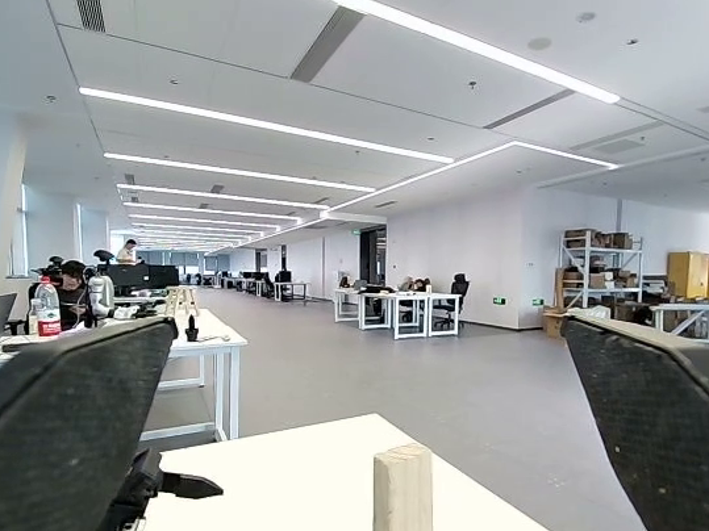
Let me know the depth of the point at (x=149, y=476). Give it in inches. 15.1
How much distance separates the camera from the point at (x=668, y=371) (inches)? 2.4
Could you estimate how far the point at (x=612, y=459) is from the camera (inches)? 3.0
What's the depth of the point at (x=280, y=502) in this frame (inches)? 22.9
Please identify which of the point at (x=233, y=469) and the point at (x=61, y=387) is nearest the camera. point at (x=61, y=387)
